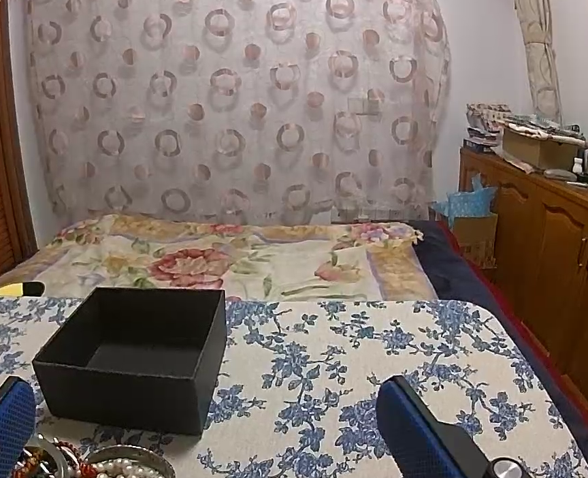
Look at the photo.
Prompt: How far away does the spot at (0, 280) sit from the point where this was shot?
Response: 1013 millimeters

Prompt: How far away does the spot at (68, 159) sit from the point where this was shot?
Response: 2102 millimeters

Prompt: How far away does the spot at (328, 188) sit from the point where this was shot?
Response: 2267 millimeters

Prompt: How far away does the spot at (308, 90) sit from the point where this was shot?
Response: 2094 millimeters

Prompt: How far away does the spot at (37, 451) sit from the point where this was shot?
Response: 209 millimeters

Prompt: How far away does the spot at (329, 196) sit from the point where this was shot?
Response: 2279 millimeters

